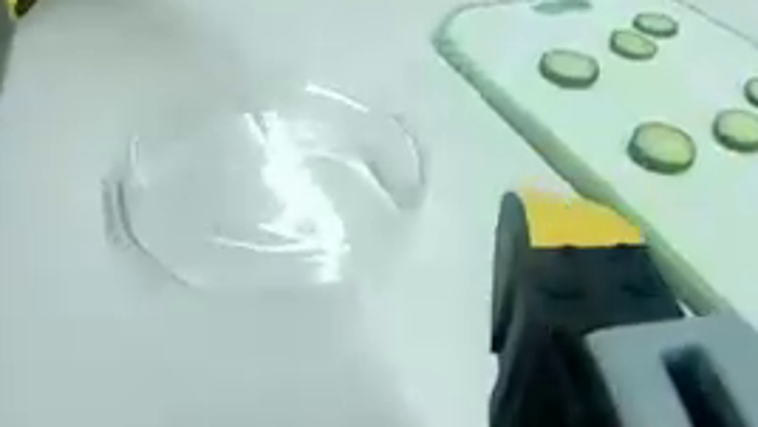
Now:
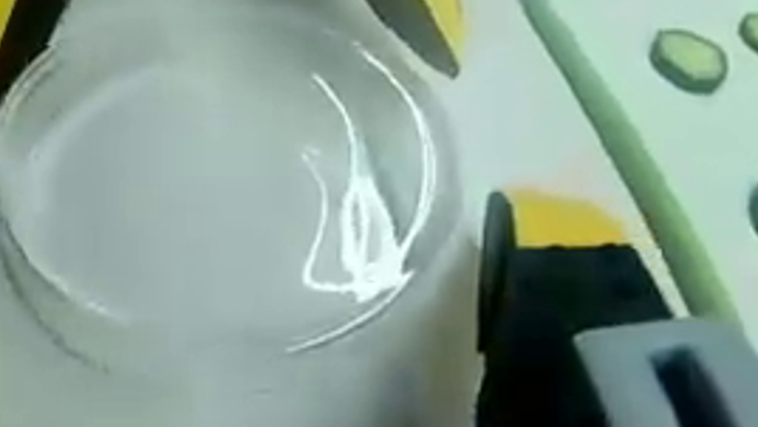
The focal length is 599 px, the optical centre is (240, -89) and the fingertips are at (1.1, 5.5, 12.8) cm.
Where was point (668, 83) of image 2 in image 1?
[553, 84]
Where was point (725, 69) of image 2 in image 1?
[597, 70]
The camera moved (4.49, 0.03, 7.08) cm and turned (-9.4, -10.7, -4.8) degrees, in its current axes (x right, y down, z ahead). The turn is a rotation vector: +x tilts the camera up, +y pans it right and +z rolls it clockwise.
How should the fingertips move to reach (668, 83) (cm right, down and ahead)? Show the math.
Match in image 1: (553, 84)
Lens distortion: large, but it has little effect on this depth
Corrected for the turn = (553, 84) rotated by (9.4, 10.7, 4.8) degrees = (682, 28)
Shift in y = 28 − 83 = -55 px
Pixels from centre = 28 − (-89) = 117 px
Depth = (focal length × move down − pixels from centre × move ahead) / shift = (599 × 0.03 − 117 × 7.08) / (-55) = (17.97 − 828.36) / (-55) = -810.39 / (-55) = 14.7 cm
Right of the camera ≈ 13.5 cm
Down from the camera ≈ 5.4 cm
Offset = (right, down, depth) − fingertips = (13.5, 5.4, 14.7) − (1.1, 5.5, 12.8) = (12.4, -0.1, 1.9) cm
Would the fingertips close on that exact spot? no
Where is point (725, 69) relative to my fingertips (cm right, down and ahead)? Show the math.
Match in image 1: (597, 70)
Lens distortion: large, but it has little effect on this depth
Corrected for the turn = (597, 70) rotated by (9.4, 10.7, 4.8) degrees = (739, 20)
Shift in y = 20 − 69 = -49 px
Pixels from centre = 20 − (-89) = 109 px
Depth = (focal length × move down − pixels from centre × move ahead) / shift = (599 × 0.03 − 109 × 7.08) / (-49) = (17.97 − 771.72) / (-49) = -753.75 / (-49) = 15.4 cm
Right of the camera ≈ 17.1 cm
Down from the camera ≈ 5.6 cm
Offset = (right, down, depth) − fingertips = (17.1, 5.6, 15.4) − (1.1, 5.5, 12.8) = (16.0, 0.1, 2.6) cm
Would the fingertips close on that exact spot? no
